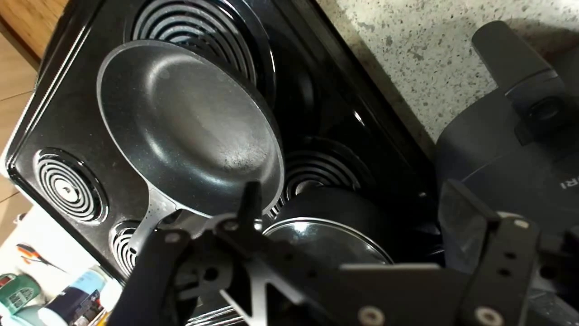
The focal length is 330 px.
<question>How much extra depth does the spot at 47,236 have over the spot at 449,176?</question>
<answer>Approximately 58.7 cm.</answer>
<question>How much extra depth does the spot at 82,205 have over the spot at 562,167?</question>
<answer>Approximately 47.3 cm.</answer>
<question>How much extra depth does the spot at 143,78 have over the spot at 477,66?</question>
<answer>Approximately 6.0 cm.</answer>
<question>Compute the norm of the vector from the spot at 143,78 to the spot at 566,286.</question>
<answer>Approximately 47.1 cm.</answer>
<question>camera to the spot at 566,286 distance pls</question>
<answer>About 11.3 cm from the camera.</answer>
